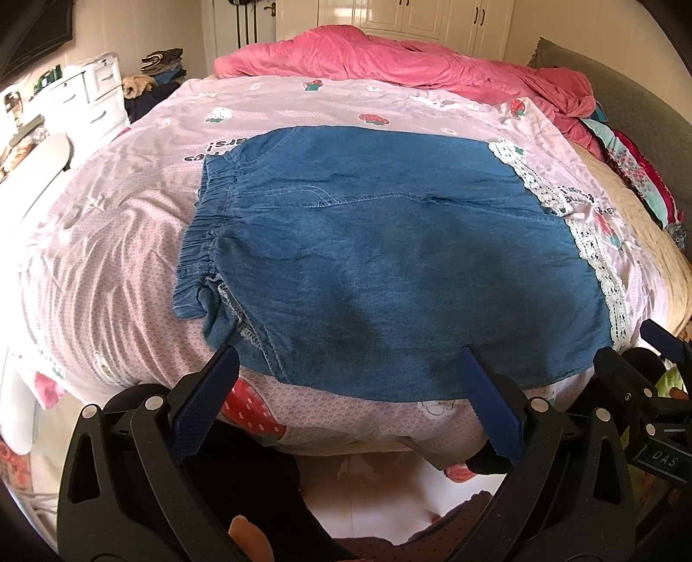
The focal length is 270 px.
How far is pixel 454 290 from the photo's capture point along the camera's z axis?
7.75 inches

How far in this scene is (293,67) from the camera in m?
0.64

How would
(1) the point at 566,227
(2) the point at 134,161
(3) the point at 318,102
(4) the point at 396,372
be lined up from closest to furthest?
1. (4) the point at 396,372
2. (1) the point at 566,227
3. (2) the point at 134,161
4. (3) the point at 318,102

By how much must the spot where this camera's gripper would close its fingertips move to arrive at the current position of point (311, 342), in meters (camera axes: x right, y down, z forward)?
(-0.021, 0.007, 0.031)

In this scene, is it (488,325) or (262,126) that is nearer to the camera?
(488,325)

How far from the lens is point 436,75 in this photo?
666 mm

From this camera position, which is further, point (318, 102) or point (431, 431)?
point (318, 102)

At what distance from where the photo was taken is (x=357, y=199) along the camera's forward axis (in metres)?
0.25

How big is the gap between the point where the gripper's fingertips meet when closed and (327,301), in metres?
0.05

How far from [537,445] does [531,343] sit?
168 millimetres

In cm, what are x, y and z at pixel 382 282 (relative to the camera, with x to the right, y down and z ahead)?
(2.8, 0.5, 19.7)

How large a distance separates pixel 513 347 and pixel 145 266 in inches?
12.78

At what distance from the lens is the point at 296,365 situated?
0.16 metres

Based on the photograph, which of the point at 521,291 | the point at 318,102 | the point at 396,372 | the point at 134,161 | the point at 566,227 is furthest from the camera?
the point at 318,102

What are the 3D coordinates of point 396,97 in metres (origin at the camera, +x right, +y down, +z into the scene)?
(0.126, -0.441, 0.543)

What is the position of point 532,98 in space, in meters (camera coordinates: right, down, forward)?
(0.776, -0.733, 0.706)

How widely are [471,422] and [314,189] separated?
0.828 ft

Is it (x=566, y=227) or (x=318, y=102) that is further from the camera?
(x=318, y=102)

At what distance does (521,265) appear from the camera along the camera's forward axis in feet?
0.72

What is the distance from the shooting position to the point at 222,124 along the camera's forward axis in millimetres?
382

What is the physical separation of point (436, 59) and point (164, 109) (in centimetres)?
86.8

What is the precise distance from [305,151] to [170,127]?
35.8cm

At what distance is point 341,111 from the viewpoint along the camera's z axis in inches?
17.43

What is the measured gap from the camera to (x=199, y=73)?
2.20m

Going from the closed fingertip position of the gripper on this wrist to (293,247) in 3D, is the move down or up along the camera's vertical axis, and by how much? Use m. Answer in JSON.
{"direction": "up", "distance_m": 0.057}

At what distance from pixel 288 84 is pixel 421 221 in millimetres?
569

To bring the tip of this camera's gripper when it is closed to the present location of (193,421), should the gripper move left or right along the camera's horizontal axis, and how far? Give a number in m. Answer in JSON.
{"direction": "left", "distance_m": 0.048}
